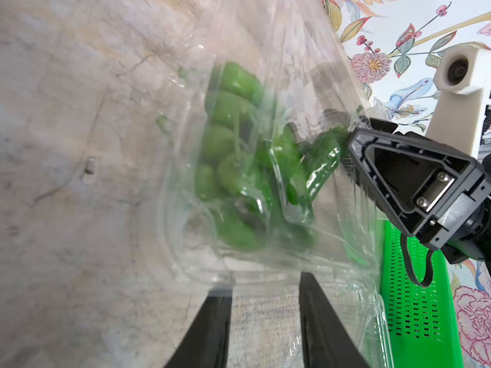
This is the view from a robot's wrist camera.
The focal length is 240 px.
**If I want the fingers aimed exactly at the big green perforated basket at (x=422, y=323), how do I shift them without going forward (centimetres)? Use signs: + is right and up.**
(+22.2, -27.4)

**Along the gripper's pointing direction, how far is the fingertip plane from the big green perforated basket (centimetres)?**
14.2

